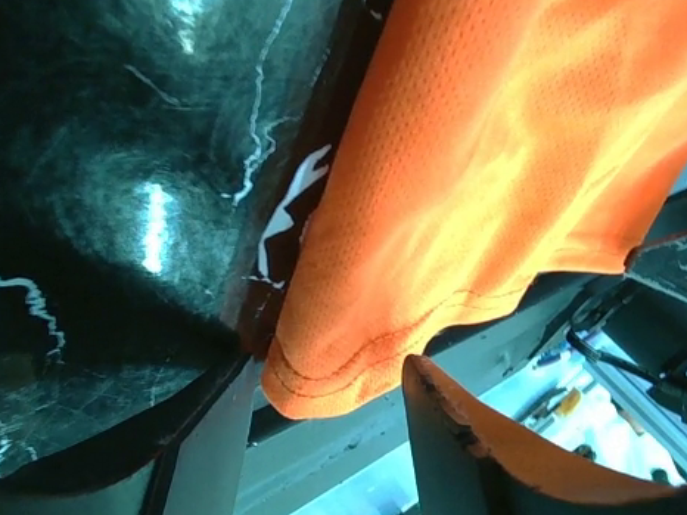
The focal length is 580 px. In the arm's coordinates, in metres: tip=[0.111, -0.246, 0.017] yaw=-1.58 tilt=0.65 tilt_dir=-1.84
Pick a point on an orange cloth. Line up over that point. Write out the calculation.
Orange cloth: at (553, 71)
Where the gripper would land: (320, 364)
Offset right in the picture: about 0.058 m
Offset up in the picture: about 0.064 m
Picture right, in the arm's axes = (cos(yaw), sin(yaw)) = (cos(-1.58), sin(-1.58)) = (-0.009, -1.000)
Picture up, in the arm's axes = (-sin(yaw), cos(yaw)) = (1.000, -0.009)
Move = offset right * picture right + offset up * picture up = 0.058 * (-0.009, -1.000) + 0.064 * (1.000, -0.009) = (0.063, -0.059) m
Goal = tip + move = (0.111, -0.246) + (0.063, -0.059) = (0.174, -0.305) m
Length of the move = sqrt(0.063^2 + (-0.059)^2) = 0.086 m
Already lined up (within 0.02 m)? 0.086 >= 0.02, so no
